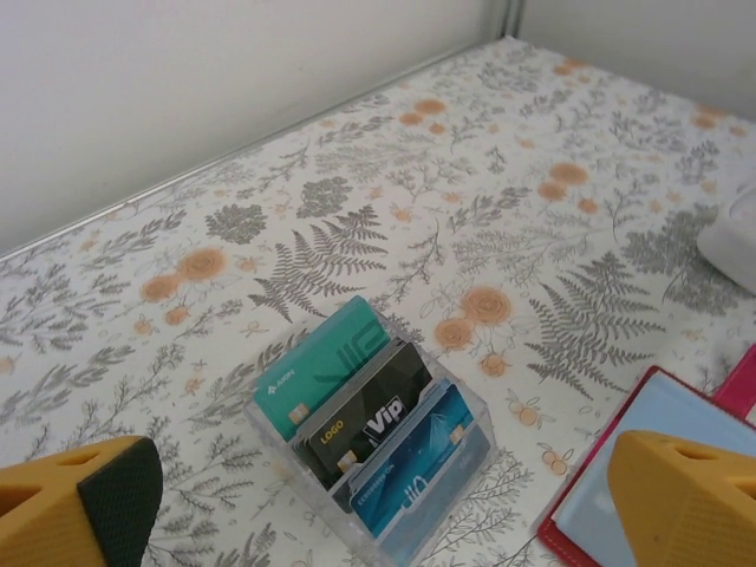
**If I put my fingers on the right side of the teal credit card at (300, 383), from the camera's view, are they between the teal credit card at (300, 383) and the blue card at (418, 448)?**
yes

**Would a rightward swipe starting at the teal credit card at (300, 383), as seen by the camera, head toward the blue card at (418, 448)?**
yes

